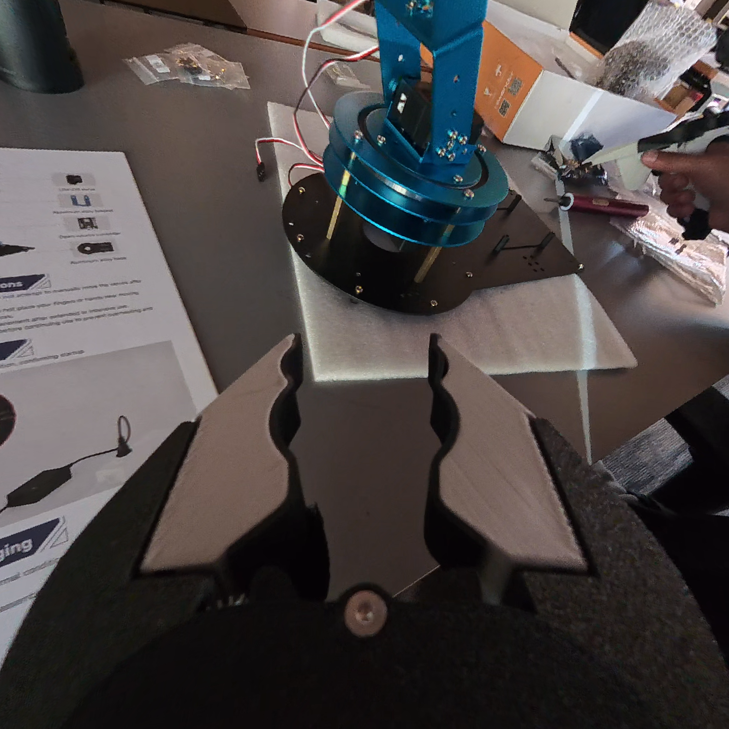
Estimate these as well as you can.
**Question:** How distant is point (x=527, y=91) from point (x=420, y=657)? In inches, please. Tell me briefly.
**Answer:** Around 23.4 in.

**Question:** How far is point (x=420, y=657) from me, looking through this camera? In inches, please. Tell me briefly.
**Answer:** 1.8 in or so.

**Question:** Point (x=468, y=56) nearer to the lens than point (x=189, y=179)?
**Answer:** yes

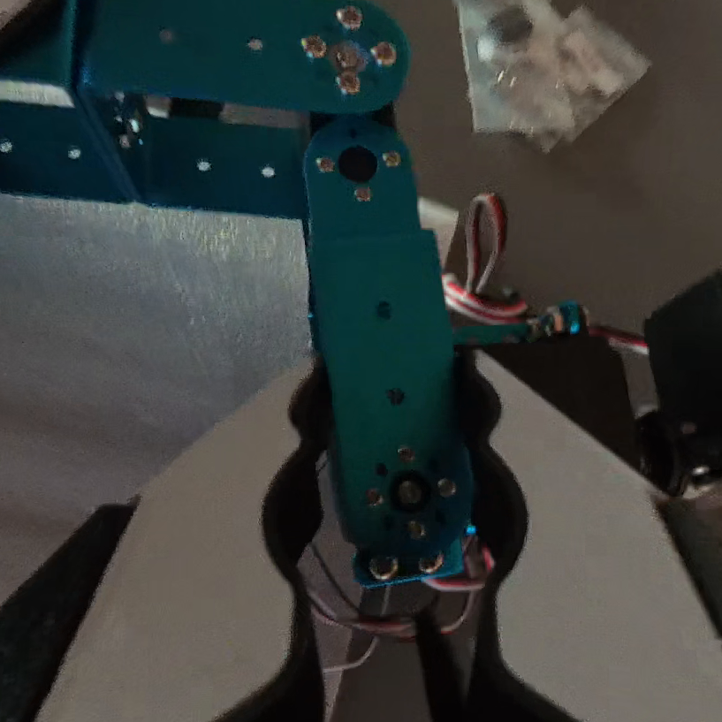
**Question:** How distant is point (x=579, y=480) from point (x=300, y=57)? In inches, please. Tell me briefly.
**Answer:** Around 4.1 in.

**Question:** How far is point (x=395, y=85) from me, looking through this camera? In inches, please. Tell me briefly.
**Answer:** 6.0 in or so.

**Question:** Point (x=300, y=57) nearer to the lens than point (x=49, y=482)?
**Answer:** yes

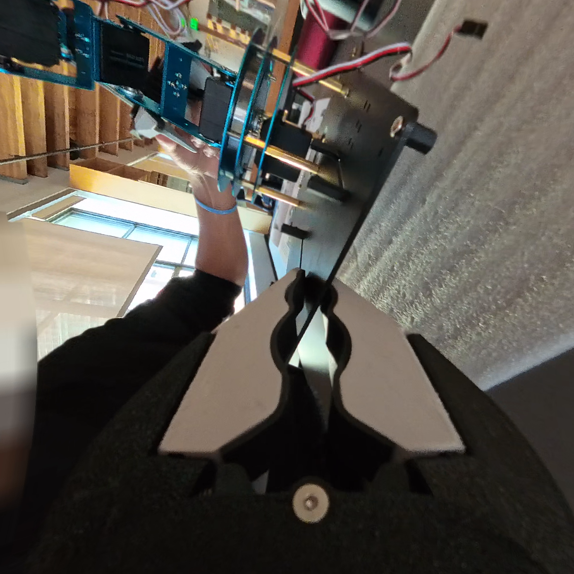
**Question:** How distant is point (x=166, y=476) from point (x=324, y=414)? In inches, please. Tell me briefly.
**Answer:** Around 11.0 in.

**Question:** How far is point (x=451, y=219) from me, looking through this camera? In inches, please. Tell me briefly.
**Answer:** 7.1 in or so.

**Question:** Point (x=324, y=414) nearer to the lens than point (x=124, y=249)?
**Answer:** yes

